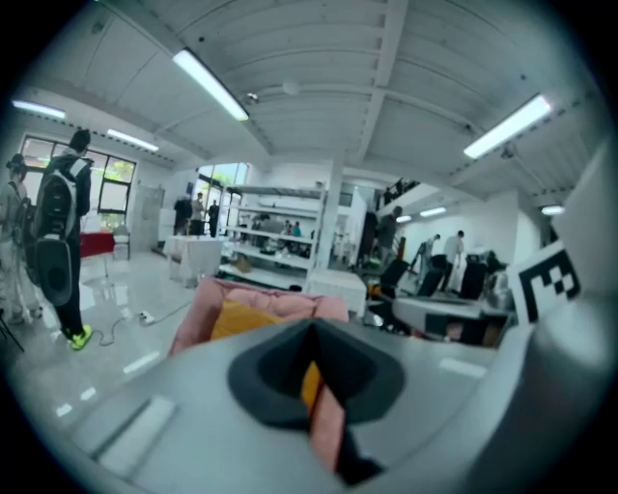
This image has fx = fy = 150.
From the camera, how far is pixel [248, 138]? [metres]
Roughly 2.34 meters
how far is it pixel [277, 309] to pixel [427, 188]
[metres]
Roughly 4.35 meters
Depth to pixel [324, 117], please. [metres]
Roughly 1.68 meters
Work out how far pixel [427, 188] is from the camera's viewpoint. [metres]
Roughly 2.99 meters
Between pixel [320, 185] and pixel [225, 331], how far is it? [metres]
Roughly 2.32 meters
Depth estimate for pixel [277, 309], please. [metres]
Roughly 0.54 meters
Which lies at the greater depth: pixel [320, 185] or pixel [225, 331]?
Pixel [320, 185]
